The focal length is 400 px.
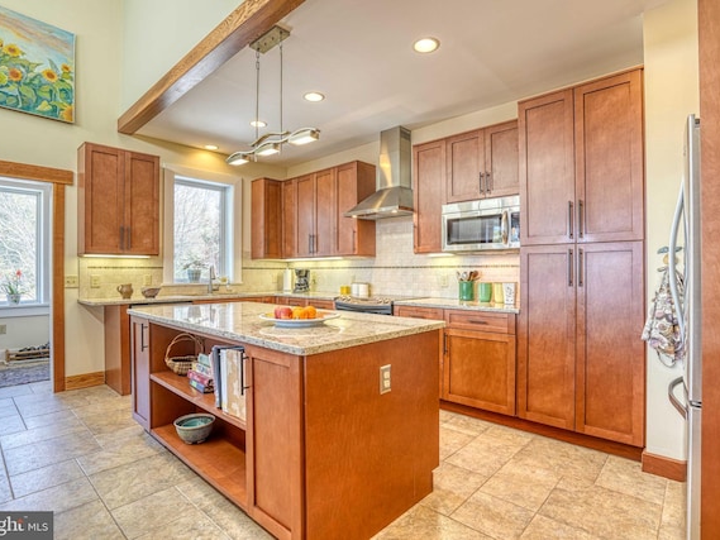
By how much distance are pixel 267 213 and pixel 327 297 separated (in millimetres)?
1620

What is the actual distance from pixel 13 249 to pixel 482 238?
20.4 feet

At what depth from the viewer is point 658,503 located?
1.97 meters

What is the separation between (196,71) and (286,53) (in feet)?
2.26

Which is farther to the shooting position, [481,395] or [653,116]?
[481,395]

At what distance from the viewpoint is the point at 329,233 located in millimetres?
4836

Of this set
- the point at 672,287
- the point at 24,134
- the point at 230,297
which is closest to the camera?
the point at 672,287

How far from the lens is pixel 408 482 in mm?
1949

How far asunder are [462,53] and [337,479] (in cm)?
273

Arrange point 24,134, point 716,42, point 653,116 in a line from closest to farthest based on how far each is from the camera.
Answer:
point 716,42 → point 653,116 → point 24,134

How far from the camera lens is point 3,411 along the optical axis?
3.42 m

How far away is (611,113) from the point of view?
251cm

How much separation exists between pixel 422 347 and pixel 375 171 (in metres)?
3.13

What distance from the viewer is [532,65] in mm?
2889

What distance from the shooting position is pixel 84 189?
13.0 feet

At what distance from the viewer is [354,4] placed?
2.29 meters

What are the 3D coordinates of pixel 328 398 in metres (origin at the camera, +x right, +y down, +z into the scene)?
(-0.12, 0.51, 1.58)

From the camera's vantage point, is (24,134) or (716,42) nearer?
(716,42)

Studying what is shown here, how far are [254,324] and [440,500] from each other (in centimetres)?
132

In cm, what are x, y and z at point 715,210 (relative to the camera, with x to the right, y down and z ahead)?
(121, -20, 132)

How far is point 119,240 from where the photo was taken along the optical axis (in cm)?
416

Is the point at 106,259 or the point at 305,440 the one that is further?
the point at 106,259

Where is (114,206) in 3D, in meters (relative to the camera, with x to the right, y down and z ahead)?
(-2.49, -0.64, 4.12)
